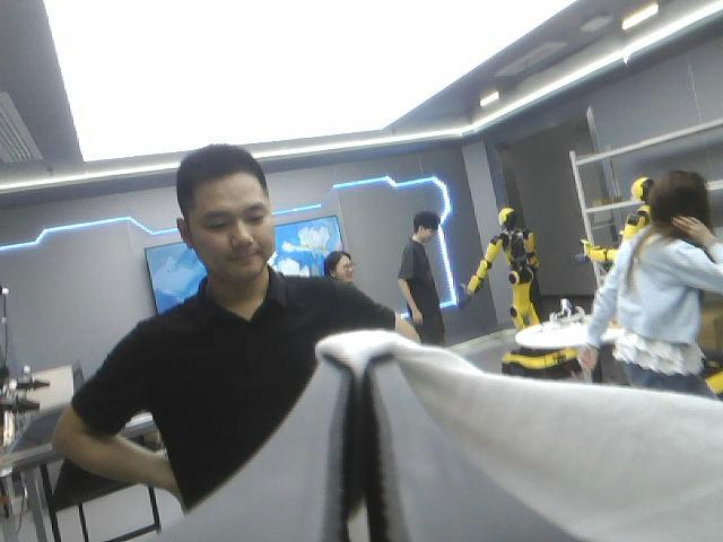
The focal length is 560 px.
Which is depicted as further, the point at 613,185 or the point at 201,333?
the point at 613,185

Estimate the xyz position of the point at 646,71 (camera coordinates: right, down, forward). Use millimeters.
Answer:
(2014, -1195, 3925)

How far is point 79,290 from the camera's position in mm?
4178

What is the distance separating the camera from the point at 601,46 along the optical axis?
3.83 meters

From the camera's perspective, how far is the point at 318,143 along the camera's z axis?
441.4cm

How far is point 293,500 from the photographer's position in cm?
6.6

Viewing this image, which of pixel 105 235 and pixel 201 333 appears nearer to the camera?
pixel 201 333

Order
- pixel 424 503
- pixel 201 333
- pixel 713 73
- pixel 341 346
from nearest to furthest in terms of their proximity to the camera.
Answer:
1. pixel 424 503
2. pixel 341 346
3. pixel 201 333
4. pixel 713 73

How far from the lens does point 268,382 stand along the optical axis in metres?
0.99

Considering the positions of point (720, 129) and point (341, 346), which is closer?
point (341, 346)

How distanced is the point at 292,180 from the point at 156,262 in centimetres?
122.8

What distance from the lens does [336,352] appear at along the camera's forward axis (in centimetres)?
11.3

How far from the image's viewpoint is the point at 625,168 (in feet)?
13.73

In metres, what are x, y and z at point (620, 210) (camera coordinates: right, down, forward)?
(2.000, -0.248, 4.270)

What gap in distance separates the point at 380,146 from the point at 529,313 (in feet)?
5.93

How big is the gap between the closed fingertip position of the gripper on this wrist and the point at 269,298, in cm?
91.5

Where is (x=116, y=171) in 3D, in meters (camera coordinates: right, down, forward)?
(-1.723, -0.520, 4.041)

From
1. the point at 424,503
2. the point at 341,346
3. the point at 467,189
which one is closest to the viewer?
the point at 424,503

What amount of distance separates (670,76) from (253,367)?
12.712 feet

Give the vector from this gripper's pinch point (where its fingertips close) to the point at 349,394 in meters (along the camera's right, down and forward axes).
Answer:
(-0.003, -0.005, -0.021)

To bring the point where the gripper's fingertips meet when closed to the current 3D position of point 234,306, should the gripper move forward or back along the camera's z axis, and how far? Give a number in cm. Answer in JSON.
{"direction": "forward", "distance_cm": 87.0}

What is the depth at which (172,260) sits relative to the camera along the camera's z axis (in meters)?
4.28

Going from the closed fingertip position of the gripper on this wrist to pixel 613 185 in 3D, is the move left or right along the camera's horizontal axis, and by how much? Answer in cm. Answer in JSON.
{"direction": "right", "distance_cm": 195.0}

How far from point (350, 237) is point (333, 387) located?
4.58 meters

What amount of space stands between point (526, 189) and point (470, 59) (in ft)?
6.18

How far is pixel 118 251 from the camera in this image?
4.27 metres

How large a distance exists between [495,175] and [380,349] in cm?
522.1
